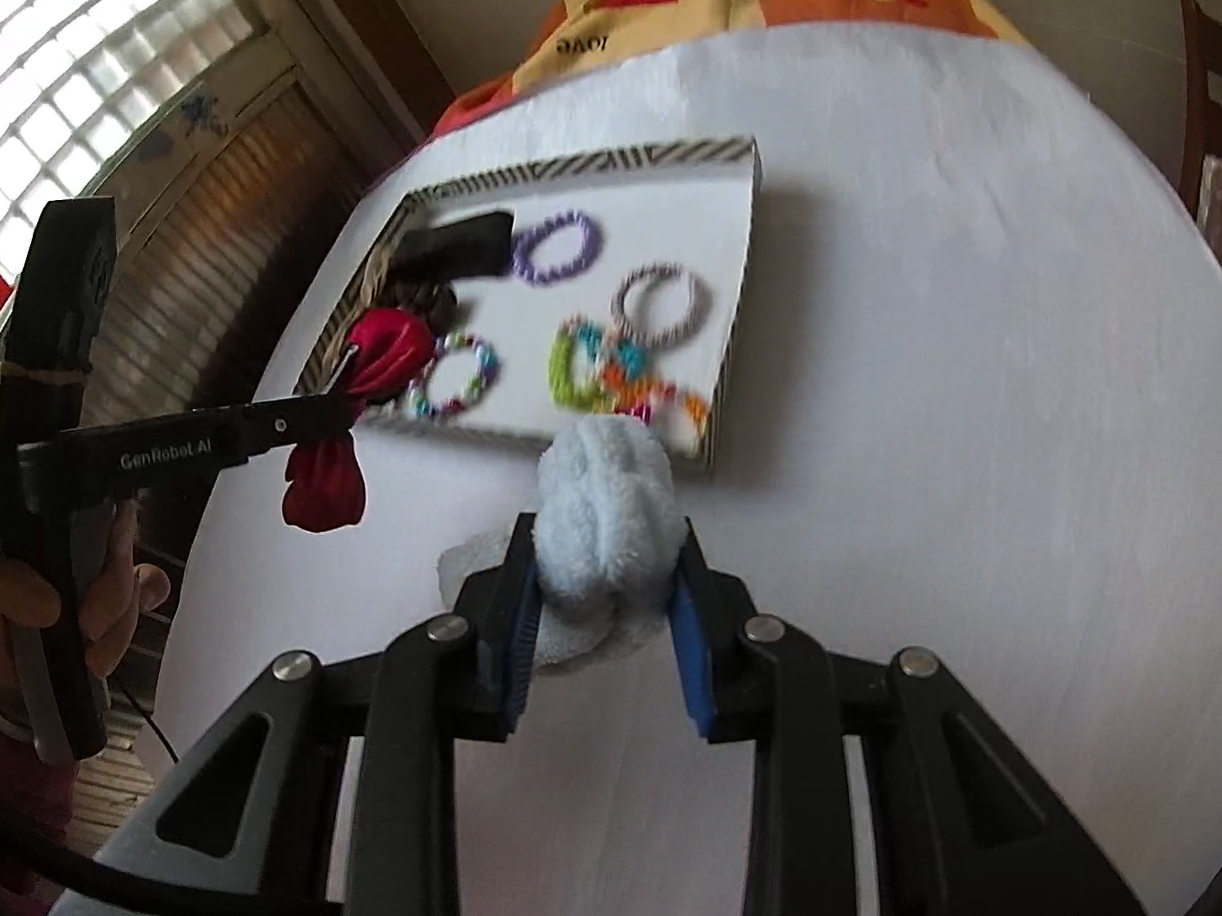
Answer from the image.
Suppose the red bow gets bumped rightward in the photo. Does that move it toward the centre?
yes
Suppose the white fluffy scrunchie gets towed away from the red bow. Which side of the white fluffy scrunchie is at the front, right or left?
right
With only the camera's flash as light, would the white fluffy scrunchie receive less flash light than the red bow?
no
If the two were slid sideways, each keeping its distance from the camera, until they overlapped in the picture, which of the white fluffy scrunchie or the red bow would be on top?
the white fluffy scrunchie
